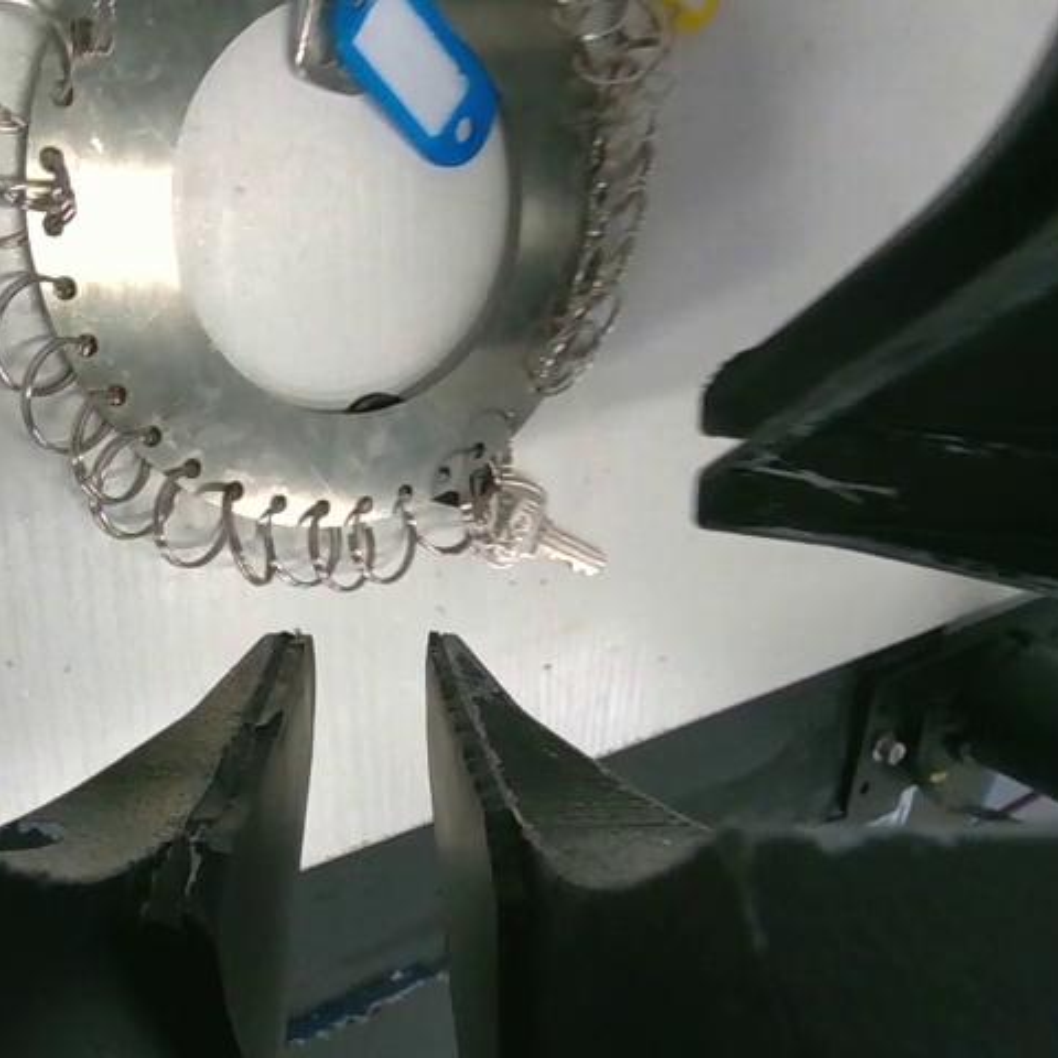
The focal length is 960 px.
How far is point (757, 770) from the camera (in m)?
0.375
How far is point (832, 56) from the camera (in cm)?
27.3
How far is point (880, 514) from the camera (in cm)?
18.0
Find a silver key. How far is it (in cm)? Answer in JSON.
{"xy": [516, 534], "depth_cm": 26.6}
